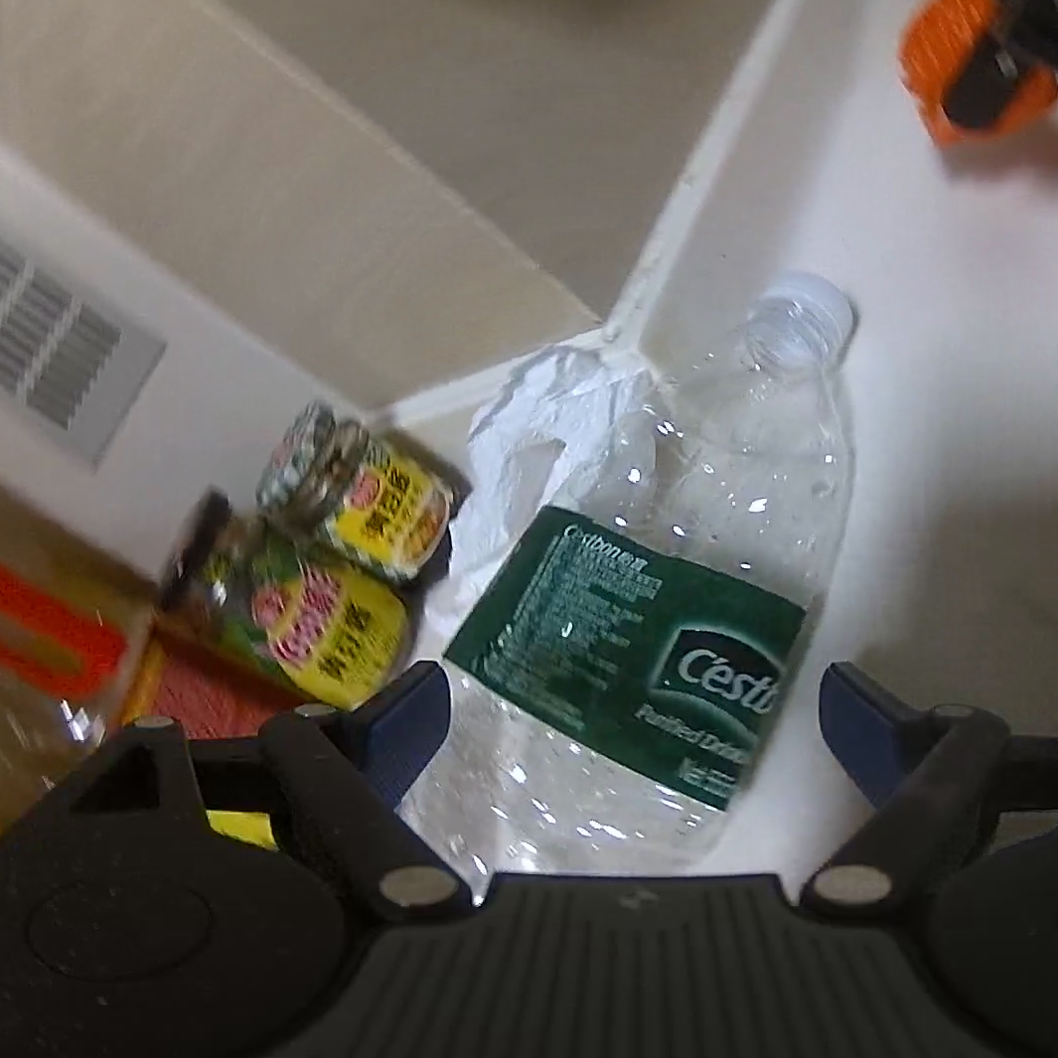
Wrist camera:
Estimate the green label at pixel (658, 661)'s real width, not how big it looks in the image. Report lengths in inches. -> The green label at pixel (658, 661) is approximately 2.0 inches in width.
What's the z-distance of the small jar at pixel (338, 486) from the camera, in inches? -> In camera coordinates, the small jar at pixel (338, 486) has a depth of 13.0 inches.
which one is more distant the green label at pixel (658, 661) or the white vent grille at pixel (51, 347) -> Between the green label at pixel (658, 661) and the white vent grille at pixel (51, 347), the one lying at greater depth is the white vent grille.
